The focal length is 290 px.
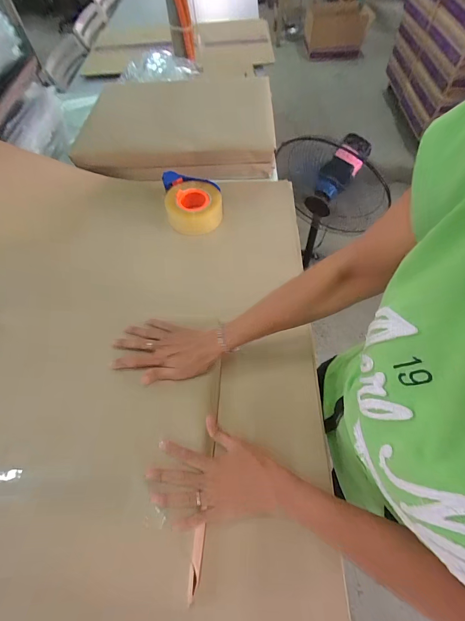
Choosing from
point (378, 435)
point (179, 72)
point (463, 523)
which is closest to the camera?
point (463, 523)

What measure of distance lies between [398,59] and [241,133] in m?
1.28

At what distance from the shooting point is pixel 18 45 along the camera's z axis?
2.319 ft

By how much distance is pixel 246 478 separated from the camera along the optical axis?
0.37 meters

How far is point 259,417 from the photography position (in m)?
0.50

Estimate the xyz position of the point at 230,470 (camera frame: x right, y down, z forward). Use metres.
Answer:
(-0.003, 0.207, 0.381)

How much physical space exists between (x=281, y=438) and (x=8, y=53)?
40.03 inches

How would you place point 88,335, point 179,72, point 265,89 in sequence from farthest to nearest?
point 265,89 → point 179,72 → point 88,335

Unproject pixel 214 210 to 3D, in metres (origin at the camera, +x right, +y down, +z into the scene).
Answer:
(-0.041, -0.230, 0.673)

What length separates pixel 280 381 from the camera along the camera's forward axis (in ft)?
1.69

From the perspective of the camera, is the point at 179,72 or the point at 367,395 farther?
the point at 179,72

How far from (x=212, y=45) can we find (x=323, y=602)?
175.0 cm

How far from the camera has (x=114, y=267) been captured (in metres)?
0.79

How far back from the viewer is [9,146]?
58.2cm

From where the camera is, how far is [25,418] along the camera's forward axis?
17.04 inches

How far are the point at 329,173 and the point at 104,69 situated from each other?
1.17m

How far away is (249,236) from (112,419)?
0.51 metres

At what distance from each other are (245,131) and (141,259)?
2.612ft

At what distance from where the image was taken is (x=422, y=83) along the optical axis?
171.3cm

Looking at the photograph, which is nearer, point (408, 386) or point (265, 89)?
point (408, 386)

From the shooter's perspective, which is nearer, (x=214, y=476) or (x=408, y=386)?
(x=408, y=386)

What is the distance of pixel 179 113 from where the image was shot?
1.11m

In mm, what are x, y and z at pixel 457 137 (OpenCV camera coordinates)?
(156, -119, 203)
